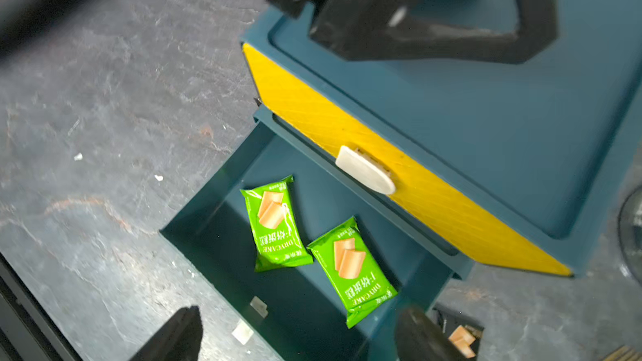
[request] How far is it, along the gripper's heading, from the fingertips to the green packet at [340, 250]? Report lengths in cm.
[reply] approx. 16.1 centimeters
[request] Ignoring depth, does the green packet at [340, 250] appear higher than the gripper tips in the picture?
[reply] yes
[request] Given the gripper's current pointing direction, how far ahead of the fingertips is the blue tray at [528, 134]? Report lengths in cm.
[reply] approx. 5.9 centimeters
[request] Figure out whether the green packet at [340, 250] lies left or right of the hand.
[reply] right
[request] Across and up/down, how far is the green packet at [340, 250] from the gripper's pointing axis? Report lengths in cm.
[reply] 4.3 centimeters to the right; 12.0 centimeters down
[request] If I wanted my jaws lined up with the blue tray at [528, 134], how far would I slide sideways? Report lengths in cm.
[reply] 10.7 centimeters to the right
